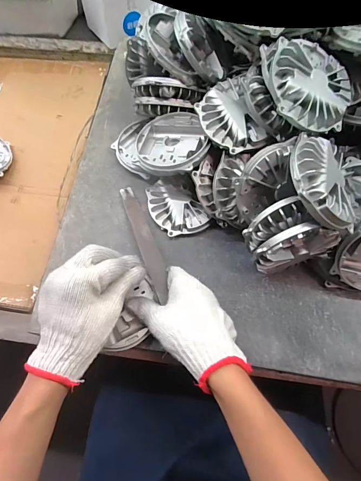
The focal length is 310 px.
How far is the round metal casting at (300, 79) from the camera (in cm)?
36.8
